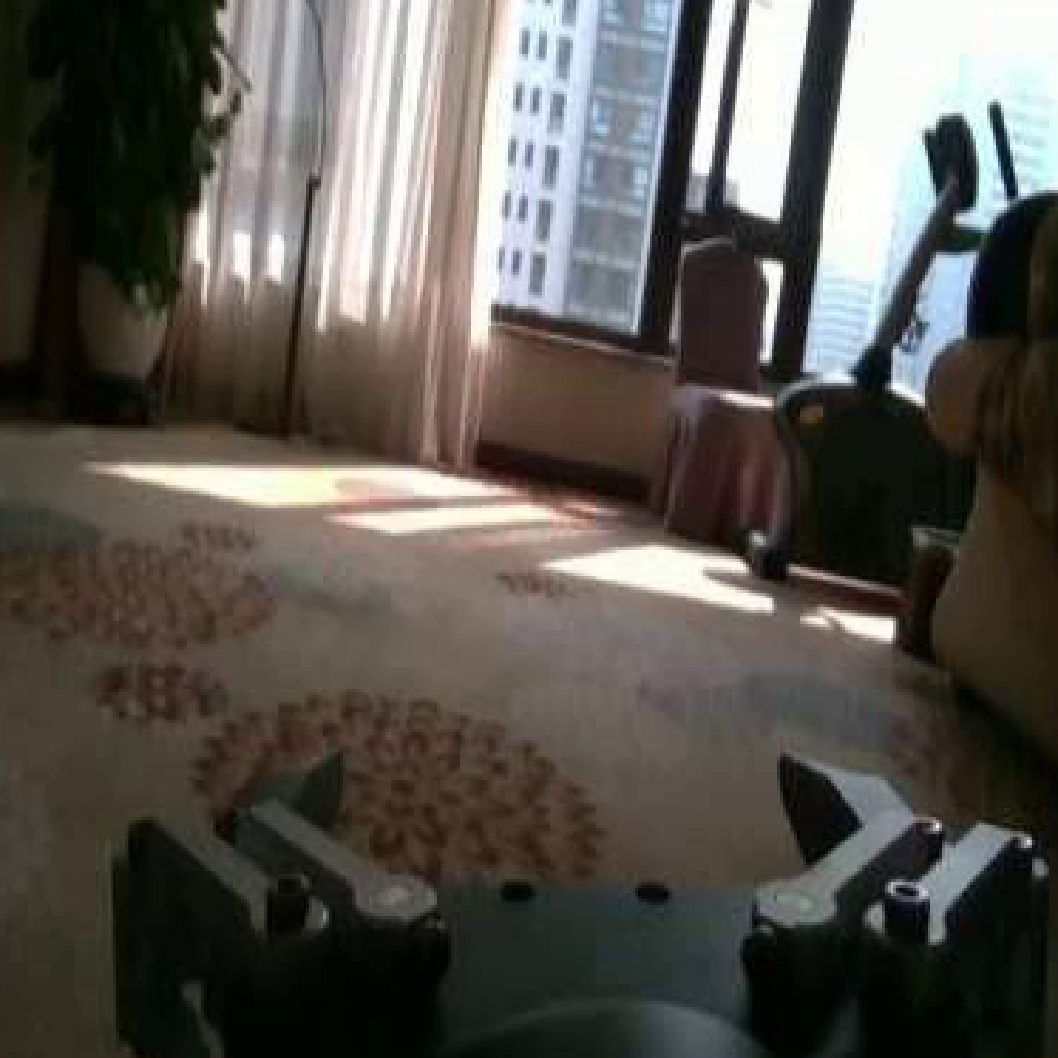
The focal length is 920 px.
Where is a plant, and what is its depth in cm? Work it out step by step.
Location: (123, 38)
Opposite edges: (28, 52), (224, 38)
Size in the image = √((224 − 28)² + (52 − 38)²) = 196 px
Actual size ≈ 63.8 cm
Distance = focal length × actual size ÷ size in the image = 920 × 63.8 ÷ 196 = 299.5 cm
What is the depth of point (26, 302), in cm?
348.9
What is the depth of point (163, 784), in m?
1.211
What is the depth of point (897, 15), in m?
3.954
